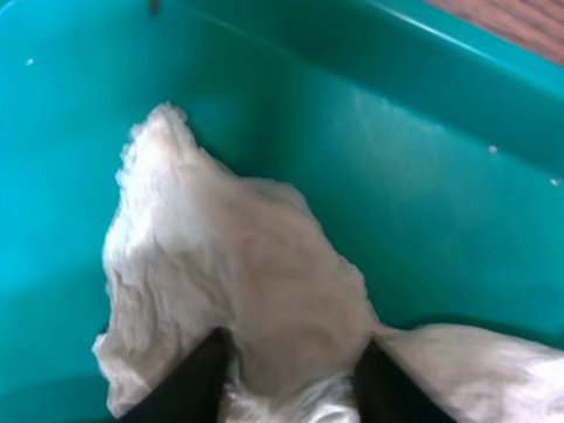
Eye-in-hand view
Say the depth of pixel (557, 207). 3.6 in.
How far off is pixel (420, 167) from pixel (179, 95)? 2.3 in.
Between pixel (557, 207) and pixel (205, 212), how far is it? 3.3 in.
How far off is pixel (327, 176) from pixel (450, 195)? 1.2 in.
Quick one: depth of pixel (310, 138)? 3.5 in.
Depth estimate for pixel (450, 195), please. 3.6 in.
